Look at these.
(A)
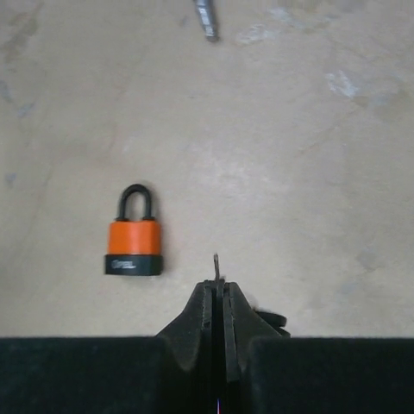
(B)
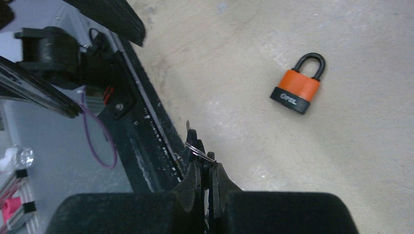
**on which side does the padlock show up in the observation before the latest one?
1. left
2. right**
1

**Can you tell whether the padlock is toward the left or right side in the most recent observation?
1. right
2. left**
1

